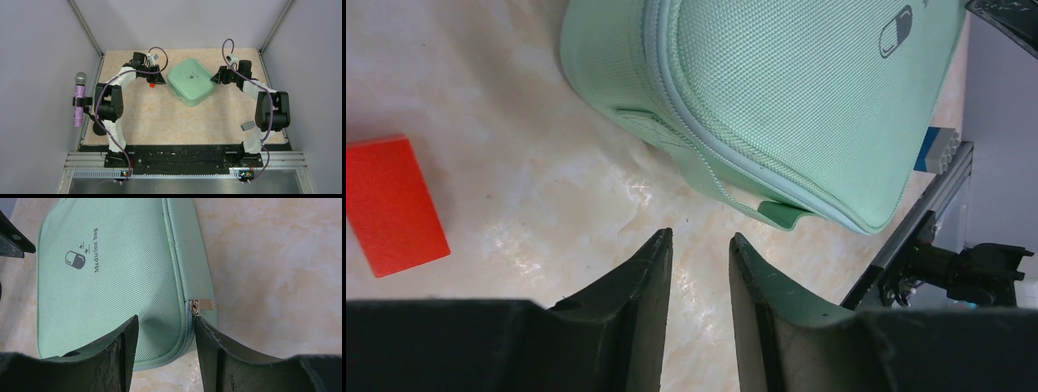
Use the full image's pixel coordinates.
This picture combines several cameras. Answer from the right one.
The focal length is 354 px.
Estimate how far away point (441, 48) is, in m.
0.151
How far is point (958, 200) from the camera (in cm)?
73.5
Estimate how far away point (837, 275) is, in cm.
45.2
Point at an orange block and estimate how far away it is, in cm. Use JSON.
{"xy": [394, 205], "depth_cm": 13.3}
